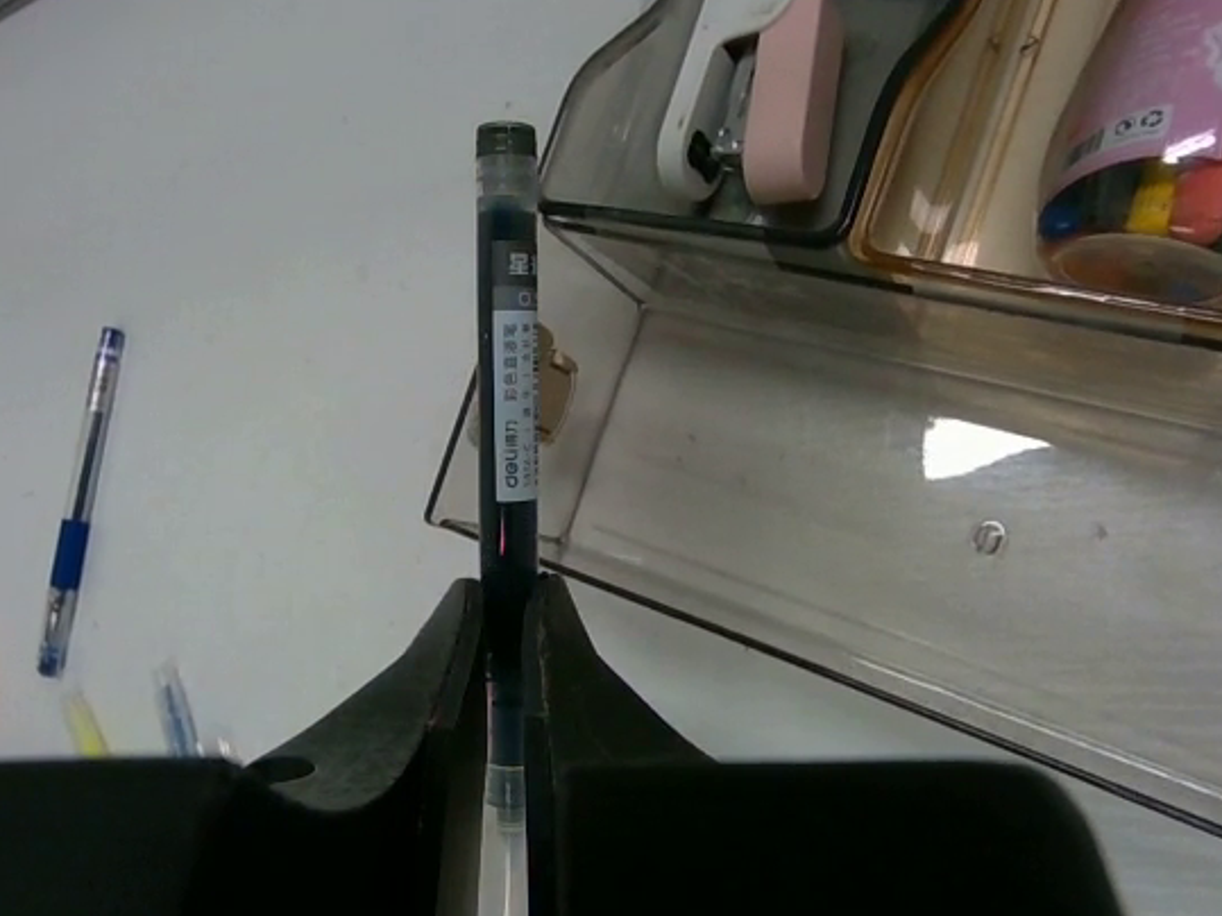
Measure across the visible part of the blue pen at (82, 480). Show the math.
Real size: about 14.9 cm
Edges: (47, 676), (110, 330)
Apparent size = sqrt((110 - 47)^2 + (676 - 330)^2) = 352 px
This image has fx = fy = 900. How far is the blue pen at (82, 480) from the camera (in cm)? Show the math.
Depth = focal length * real size / apparent size = 900 * 14.9 / 352 = 38.1 cm
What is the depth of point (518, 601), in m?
0.132
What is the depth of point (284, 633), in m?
0.315
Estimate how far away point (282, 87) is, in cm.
36.5
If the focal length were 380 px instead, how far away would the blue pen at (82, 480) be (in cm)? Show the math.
Depth = focal length * real size / apparent size = 380 * 14.9 / 352 = 16.1 cm
